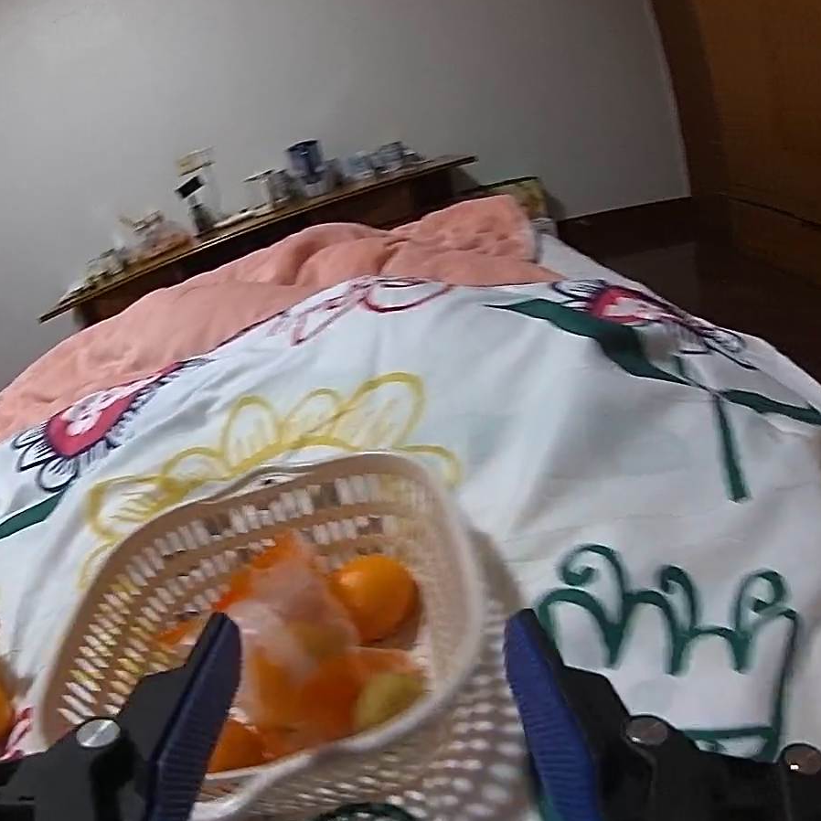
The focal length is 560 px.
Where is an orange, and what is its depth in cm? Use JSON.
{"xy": [375, 590], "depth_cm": 24.0}
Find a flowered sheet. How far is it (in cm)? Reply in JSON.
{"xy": [709, 536], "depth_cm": 18.6}
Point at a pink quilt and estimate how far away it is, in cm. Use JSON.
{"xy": [186, 321], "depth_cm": 73.8}
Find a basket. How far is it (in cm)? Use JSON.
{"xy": [365, 503], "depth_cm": 26.4}
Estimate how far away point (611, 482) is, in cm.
22.4
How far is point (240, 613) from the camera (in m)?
0.208
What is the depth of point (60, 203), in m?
2.254
